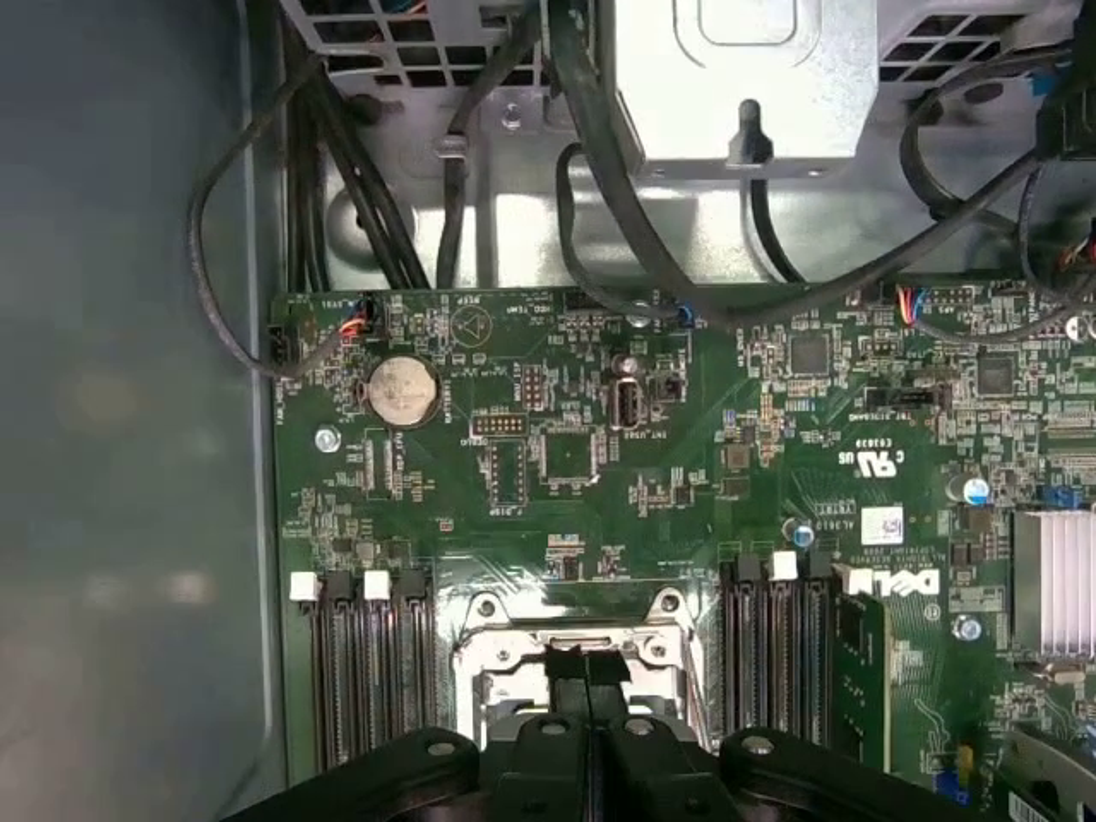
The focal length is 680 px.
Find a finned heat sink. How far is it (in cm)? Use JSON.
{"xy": [1052, 584], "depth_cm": 20.0}
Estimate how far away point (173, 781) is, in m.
0.150
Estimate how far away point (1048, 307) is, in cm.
20.9
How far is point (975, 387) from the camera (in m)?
0.209
